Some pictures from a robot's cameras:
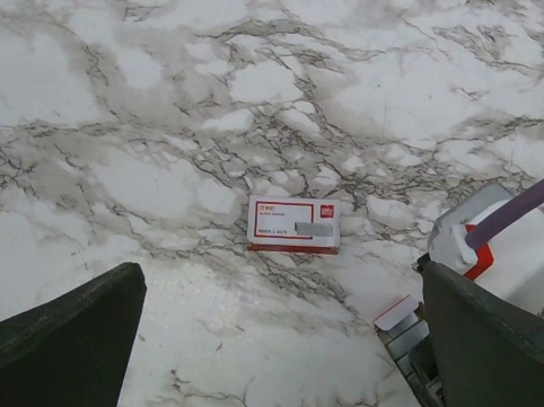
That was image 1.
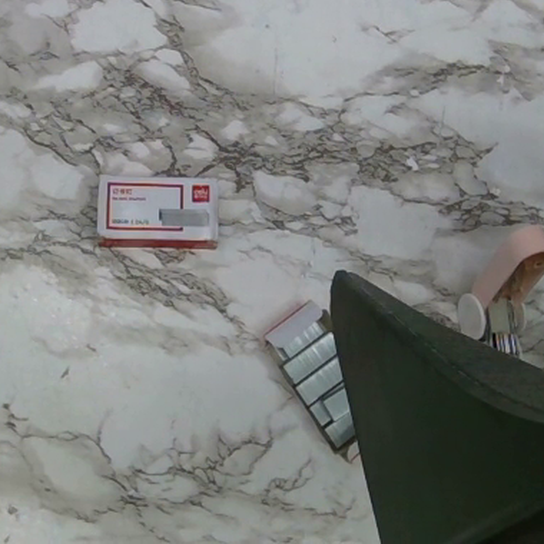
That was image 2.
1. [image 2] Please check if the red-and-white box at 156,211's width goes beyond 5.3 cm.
no
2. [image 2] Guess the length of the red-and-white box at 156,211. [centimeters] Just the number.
6.6
